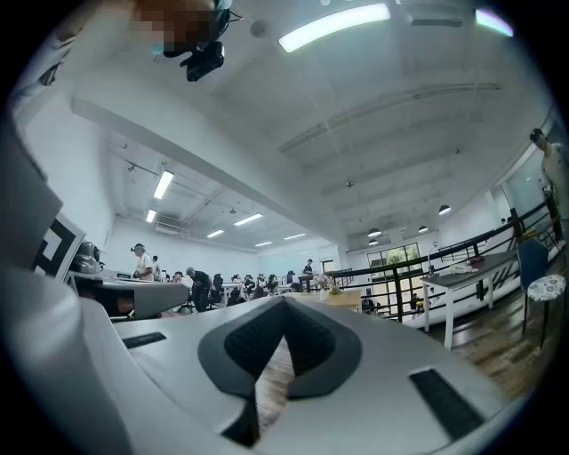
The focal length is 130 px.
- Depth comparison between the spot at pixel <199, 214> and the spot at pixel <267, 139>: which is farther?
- the spot at pixel <199, 214>
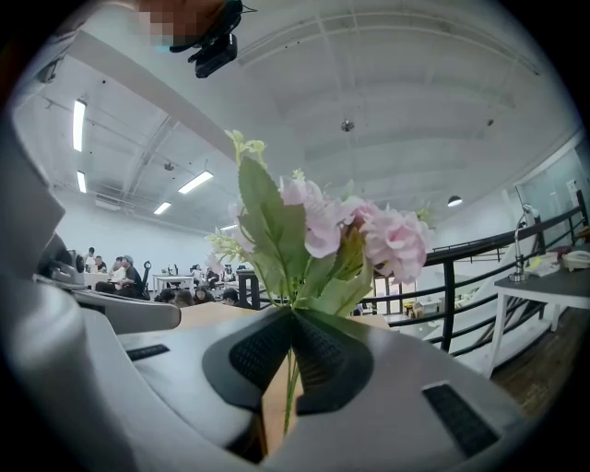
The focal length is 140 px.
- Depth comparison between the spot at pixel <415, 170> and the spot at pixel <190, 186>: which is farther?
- the spot at pixel <415, 170>
